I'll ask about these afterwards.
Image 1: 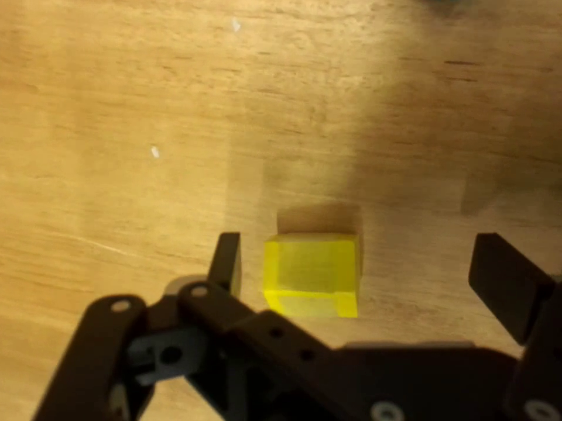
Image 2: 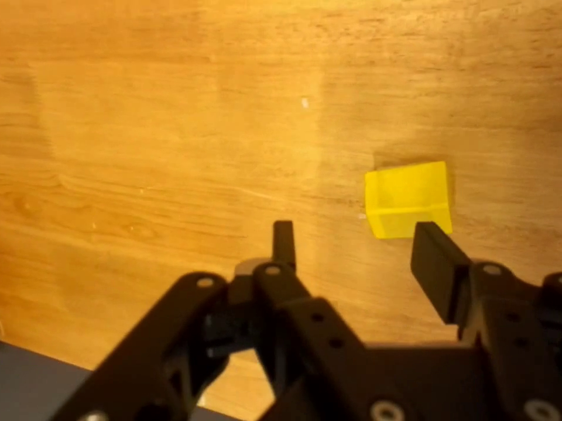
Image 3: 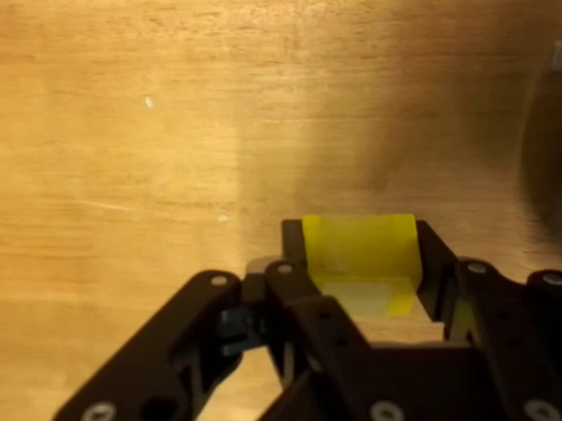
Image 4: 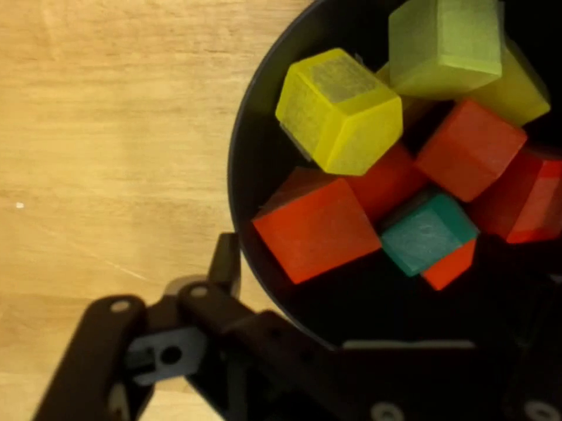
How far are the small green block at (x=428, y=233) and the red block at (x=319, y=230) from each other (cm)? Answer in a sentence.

Taking depth into account, the small green block at (x=428, y=233) and the red block at (x=319, y=230) are 4.7cm apart.

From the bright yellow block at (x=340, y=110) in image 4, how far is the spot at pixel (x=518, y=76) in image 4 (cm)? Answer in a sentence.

Between the bright yellow block at (x=340, y=110) in image 4 and the spot at pixel (x=518, y=76) in image 4, the distance is 7.5cm.

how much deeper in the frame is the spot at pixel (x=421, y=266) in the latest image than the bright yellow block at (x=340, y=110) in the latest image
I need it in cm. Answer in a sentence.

The depth offset of the spot at pixel (x=421, y=266) in the latest image relative to the bright yellow block at (x=340, y=110) in the latest image is 3.6cm.

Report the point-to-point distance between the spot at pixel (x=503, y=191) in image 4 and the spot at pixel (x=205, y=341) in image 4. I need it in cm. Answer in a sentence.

The distance separating the spot at pixel (x=503, y=191) in image 4 and the spot at pixel (x=205, y=341) in image 4 is roughly 14.4cm.

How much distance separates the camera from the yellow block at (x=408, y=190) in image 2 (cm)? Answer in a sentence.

The distance from the camera to the yellow block at (x=408, y=190) in image 2 is 22.4cm.

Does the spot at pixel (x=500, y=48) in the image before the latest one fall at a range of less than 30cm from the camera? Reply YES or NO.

YES.

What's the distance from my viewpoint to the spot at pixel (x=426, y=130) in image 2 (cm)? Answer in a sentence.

Seen from the camera, the spot at pixel (x=426, y=130) in image 2 lies at a depth of 23.1cm.

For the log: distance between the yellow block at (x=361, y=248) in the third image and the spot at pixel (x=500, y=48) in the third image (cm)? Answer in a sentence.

The actual distance between the yellow block at (x=361, y=248) in the third image and the spot at pixel (x=500, y=48) in the third image is close to 13.2cm.

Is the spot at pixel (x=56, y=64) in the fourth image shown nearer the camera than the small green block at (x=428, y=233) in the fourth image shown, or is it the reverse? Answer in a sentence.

The spot at pixel (x=56, y=64) in the fourth image shown and the small green block at (x=428, y=233) in the fourth image shown differ in depth, and the closer of them is the small green block at (x=428, y=233) in the fourth image shown.

